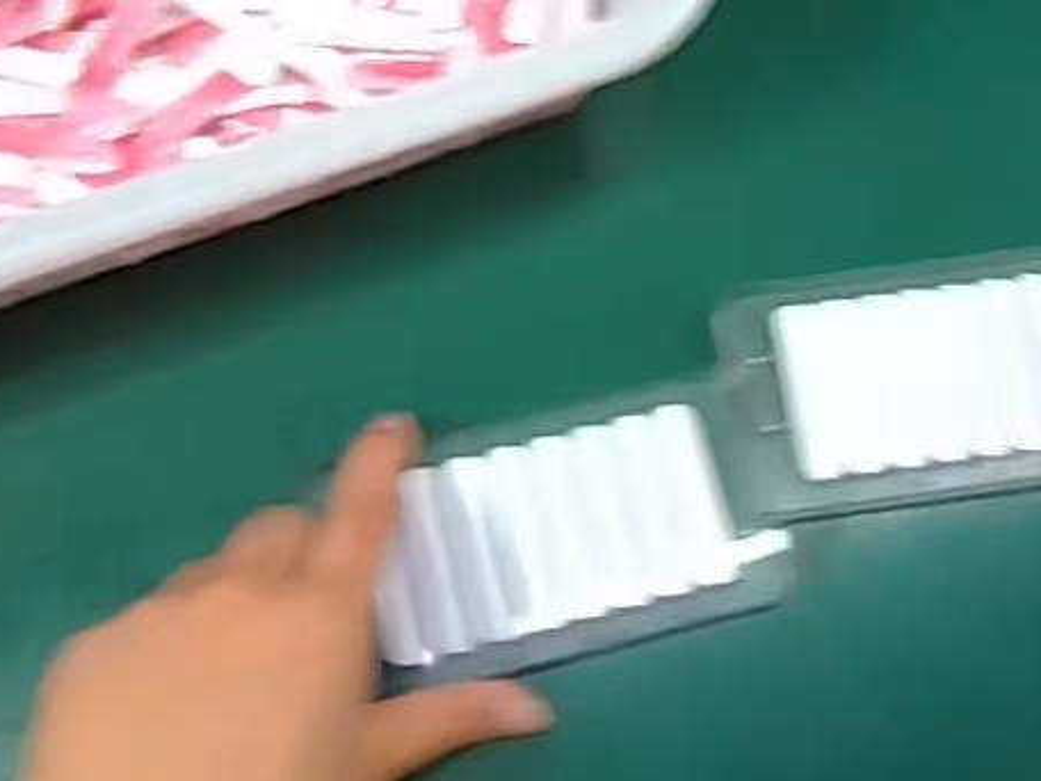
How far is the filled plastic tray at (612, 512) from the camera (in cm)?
35.2
